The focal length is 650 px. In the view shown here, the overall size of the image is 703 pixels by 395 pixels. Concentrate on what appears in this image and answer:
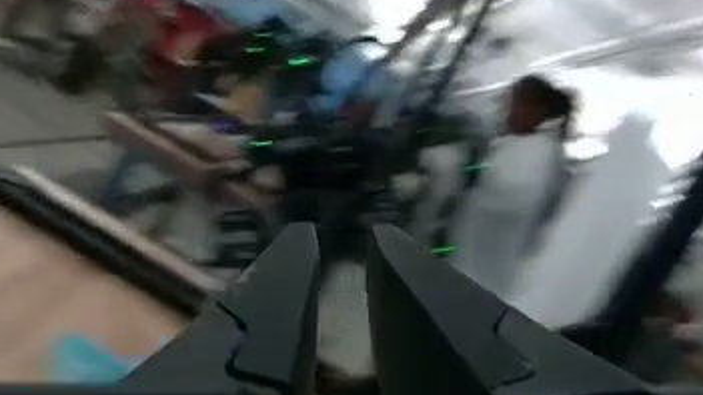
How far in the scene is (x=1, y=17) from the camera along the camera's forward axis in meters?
5.315

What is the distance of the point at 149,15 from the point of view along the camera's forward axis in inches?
205.32

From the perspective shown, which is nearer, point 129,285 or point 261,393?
point 261,393

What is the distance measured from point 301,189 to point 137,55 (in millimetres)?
5100

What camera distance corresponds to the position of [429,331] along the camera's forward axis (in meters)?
0.071

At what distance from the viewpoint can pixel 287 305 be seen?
7.6cm

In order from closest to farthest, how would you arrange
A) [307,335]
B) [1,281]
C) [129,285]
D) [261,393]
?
[261,393] → [307,335] → [1,281] → [129,285]

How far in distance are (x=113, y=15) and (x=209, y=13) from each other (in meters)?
0.845

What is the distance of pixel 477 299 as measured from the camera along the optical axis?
0.257 feet

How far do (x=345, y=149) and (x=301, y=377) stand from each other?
594 mm

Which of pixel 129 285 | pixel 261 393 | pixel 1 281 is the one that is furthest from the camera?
pixel 129 285

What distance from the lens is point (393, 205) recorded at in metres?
0.663

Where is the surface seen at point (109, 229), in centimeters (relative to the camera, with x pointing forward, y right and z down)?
(86.0, -33.0, 4.4)

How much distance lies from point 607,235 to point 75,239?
122.84 inches

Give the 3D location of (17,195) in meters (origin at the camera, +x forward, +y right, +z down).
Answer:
(0.768, -0.414, -0.002)

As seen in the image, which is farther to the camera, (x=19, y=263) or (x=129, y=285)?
(x=129, y=285)

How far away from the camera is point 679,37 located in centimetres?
406.9

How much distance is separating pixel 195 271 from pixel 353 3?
14.818 ft

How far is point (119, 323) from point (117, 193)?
130.6cm

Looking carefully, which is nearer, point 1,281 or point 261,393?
point 261,393

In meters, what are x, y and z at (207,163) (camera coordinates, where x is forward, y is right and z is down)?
(1.888, -0.429, -0.101)

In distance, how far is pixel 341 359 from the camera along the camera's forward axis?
800 mm

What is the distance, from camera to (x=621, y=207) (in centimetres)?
347.0
